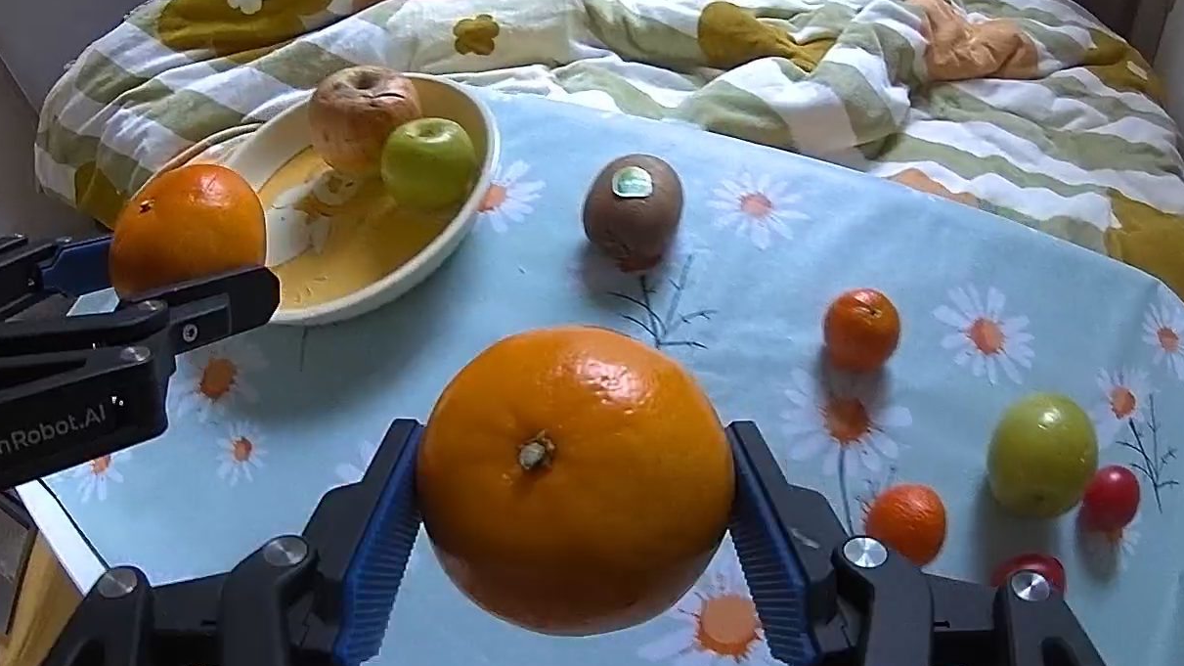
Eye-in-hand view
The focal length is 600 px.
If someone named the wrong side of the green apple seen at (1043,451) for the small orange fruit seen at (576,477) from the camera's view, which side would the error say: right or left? right
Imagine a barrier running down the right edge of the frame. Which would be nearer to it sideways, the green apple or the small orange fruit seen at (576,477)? the green apple
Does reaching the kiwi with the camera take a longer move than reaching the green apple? yes
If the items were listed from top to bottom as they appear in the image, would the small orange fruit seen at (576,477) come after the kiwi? yes
